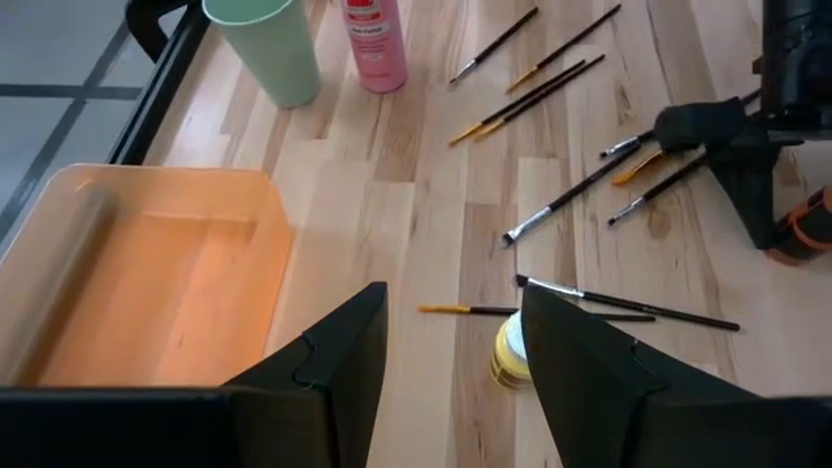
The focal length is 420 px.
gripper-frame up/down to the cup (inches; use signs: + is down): -3.9
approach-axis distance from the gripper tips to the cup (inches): 10.9
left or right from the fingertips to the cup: left
